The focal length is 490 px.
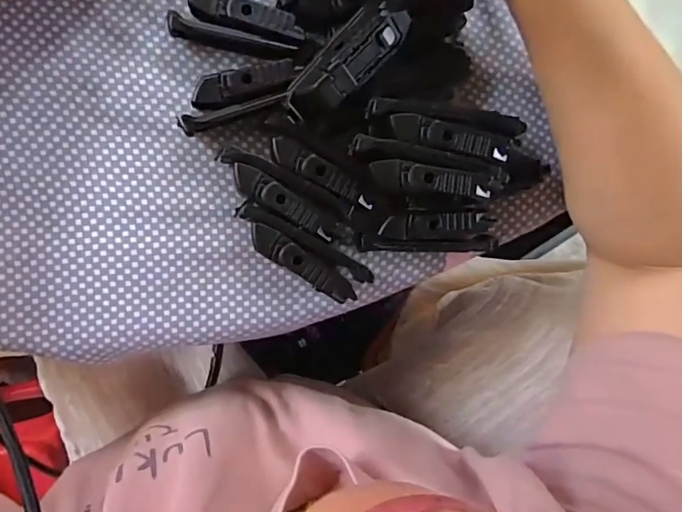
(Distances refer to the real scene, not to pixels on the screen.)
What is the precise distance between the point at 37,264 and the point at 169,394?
167mm

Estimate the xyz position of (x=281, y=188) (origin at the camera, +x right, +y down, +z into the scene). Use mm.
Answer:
(-31, -35, 253)

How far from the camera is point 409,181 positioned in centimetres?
24.5

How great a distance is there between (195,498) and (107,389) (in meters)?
0.16

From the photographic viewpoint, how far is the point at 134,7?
25.6 centimetres

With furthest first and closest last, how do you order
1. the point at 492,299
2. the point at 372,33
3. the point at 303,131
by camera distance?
the point at 492,299
the point at 303,131
the point at 372,33

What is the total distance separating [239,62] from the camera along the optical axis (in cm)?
26.8

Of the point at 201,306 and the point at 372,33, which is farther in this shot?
the point at 201,306

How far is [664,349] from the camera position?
256mm

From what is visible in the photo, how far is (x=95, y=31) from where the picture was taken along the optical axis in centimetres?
25.3

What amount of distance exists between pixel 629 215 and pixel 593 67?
0.264 feet

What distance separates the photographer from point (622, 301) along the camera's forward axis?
284 mm

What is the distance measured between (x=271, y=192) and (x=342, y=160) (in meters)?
0.04

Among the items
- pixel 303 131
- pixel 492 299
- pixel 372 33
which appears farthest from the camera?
pixel 492 299

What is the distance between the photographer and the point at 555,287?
397 millimetres

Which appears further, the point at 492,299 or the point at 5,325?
the point at 492,299

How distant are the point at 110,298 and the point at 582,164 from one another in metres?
0.26

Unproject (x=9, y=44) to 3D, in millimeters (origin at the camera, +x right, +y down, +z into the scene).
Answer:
(-171, -109, 244)

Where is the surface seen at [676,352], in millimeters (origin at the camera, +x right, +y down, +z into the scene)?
(163, 47, 252)

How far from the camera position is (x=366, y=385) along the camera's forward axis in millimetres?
514

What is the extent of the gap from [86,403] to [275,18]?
296 mm

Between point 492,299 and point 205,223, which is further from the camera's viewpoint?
point 492,299

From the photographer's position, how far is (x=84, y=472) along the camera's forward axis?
0.915 feet
